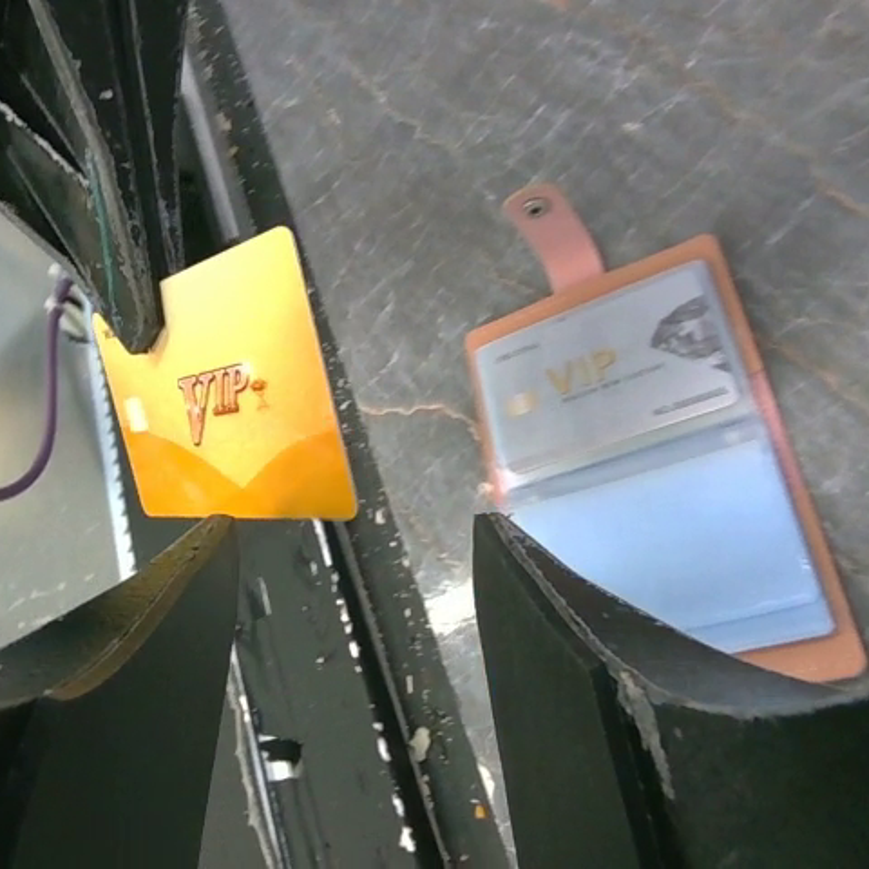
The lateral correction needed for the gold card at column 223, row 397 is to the left.
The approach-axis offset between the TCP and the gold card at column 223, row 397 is 2.7 centimetres.
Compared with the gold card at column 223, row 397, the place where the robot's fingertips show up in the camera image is lower.
